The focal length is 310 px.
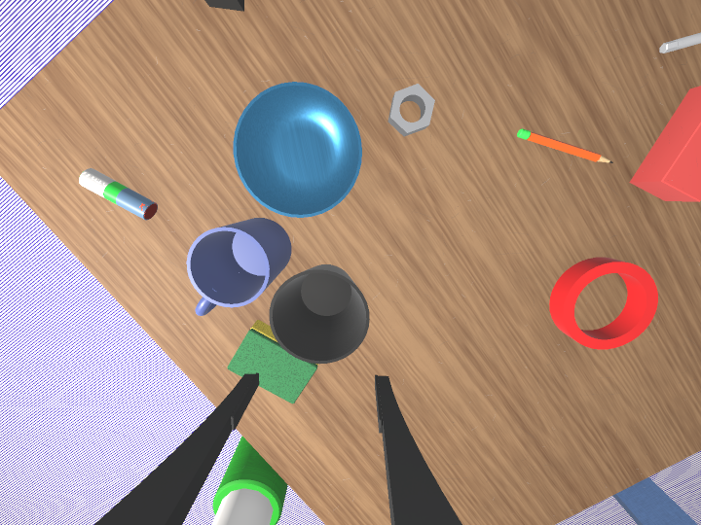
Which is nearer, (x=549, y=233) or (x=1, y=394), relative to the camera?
(x=549, y=233)

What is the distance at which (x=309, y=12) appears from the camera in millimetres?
298

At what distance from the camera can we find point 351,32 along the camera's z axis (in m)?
0.30

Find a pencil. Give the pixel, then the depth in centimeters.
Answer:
[561, 146], 31.5 centimeters

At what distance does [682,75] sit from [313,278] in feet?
1.38

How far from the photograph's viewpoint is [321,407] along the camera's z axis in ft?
1.29

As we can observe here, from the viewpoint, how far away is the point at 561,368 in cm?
37.8

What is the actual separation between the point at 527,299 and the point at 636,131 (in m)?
0.20

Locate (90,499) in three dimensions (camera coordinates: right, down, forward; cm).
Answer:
(-112.2, 102.1, 134.7)

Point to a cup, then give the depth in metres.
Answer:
(319, 315), 0.360 metres

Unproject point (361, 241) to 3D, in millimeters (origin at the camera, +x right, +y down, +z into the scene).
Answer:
(12, -23, 346)

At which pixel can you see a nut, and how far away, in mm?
[417,98], 302 mm

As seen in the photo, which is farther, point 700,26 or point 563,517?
point 563,517

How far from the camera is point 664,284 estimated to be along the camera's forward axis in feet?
1.16

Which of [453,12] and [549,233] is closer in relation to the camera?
[453,12]

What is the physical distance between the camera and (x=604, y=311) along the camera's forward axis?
1.187 feet

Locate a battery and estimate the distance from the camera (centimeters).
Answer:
[118, 193], 31.6 centimeters

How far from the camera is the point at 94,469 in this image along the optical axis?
1312mm

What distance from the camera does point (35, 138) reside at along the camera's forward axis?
32.4 centimetres

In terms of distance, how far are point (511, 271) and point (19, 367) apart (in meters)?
1.74

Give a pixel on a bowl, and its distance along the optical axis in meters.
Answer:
[297, 150], 0.321 meters

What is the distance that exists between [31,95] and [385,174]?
0.37 m

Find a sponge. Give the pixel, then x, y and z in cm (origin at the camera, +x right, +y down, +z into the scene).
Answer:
(272, 364), at (-8.6, 11.2, 34.5)
